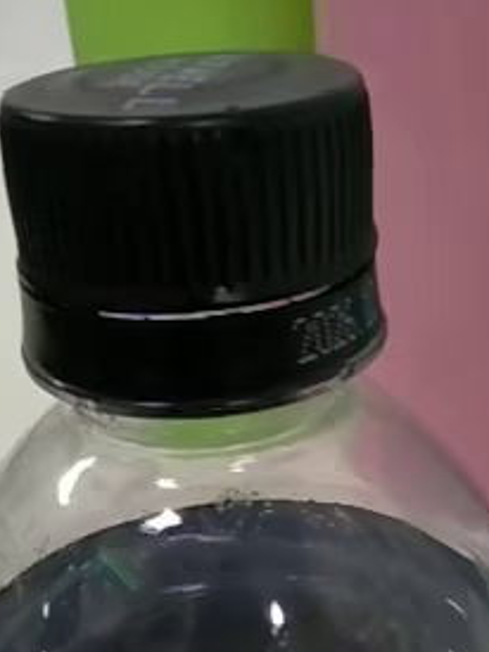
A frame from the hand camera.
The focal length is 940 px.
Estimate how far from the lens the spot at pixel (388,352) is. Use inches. 12.6 inches
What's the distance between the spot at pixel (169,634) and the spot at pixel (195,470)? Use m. 0.014 metres
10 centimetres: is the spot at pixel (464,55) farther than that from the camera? Yep
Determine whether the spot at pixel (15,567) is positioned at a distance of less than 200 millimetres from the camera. Yep
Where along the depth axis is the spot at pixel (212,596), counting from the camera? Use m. 0.079 metres
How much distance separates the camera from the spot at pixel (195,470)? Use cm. 8.2 centimetres
